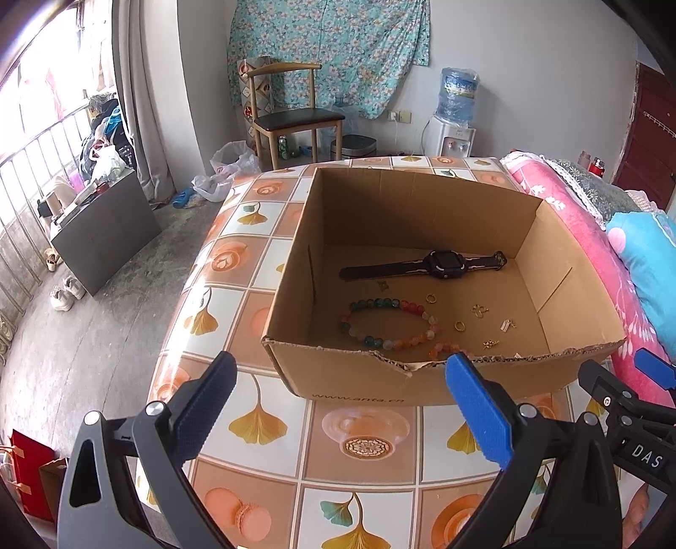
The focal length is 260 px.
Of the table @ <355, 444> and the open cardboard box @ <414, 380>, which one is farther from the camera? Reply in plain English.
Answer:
Of the open cardboard box @ <414, 380> and the table @ <355, 444>, the one sitting further away is the table.
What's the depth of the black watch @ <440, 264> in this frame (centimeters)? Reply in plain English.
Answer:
Looking through the camera, the black watch @ <440, 264> is about 29.9 cm away.
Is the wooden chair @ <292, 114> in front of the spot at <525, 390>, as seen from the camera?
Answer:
Nope.
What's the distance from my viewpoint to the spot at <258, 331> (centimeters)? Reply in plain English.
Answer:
The z-distance from the camera to the spot at <258, 331> is 25.4 cm.
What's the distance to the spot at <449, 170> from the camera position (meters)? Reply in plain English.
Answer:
The estimated depth of the spot at <449, 170> from the camera is 0.510 m.
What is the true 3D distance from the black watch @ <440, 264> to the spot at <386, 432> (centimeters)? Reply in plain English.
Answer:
The straight-line distance between the black watch @ <440, 264> and the spot at <386, 432> is 20.1 cm.
